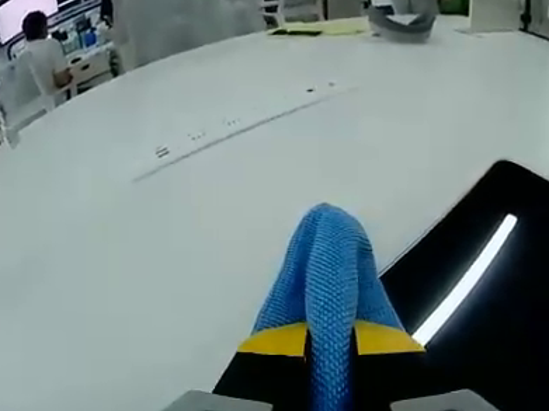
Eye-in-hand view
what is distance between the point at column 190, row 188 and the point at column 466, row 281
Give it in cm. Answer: About 20.9 cm
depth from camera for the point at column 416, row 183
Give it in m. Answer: About 0.203 m
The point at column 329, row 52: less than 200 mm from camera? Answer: Nope
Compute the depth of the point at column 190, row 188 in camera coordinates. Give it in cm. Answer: About 23.7 cm
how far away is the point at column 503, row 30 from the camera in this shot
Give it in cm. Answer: About 86.9 cm
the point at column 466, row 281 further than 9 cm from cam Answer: Yep
